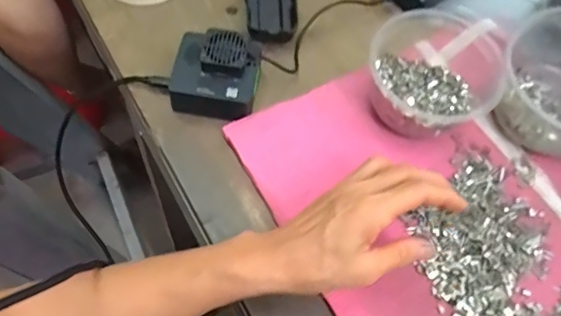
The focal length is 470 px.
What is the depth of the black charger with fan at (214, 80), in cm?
44.1
